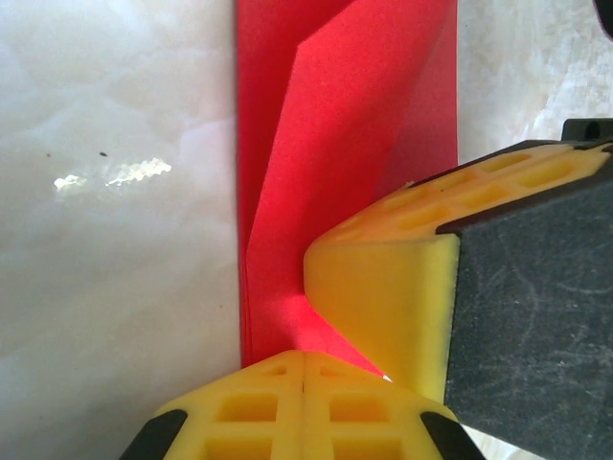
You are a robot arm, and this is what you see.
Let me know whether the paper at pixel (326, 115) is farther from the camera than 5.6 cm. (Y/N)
Y
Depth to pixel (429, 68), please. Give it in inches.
4.9 in
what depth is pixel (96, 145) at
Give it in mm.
61 mm
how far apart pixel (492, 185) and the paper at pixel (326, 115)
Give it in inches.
1.7 in
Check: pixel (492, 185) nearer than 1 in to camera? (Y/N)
N
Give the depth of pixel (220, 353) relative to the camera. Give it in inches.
3.2 in
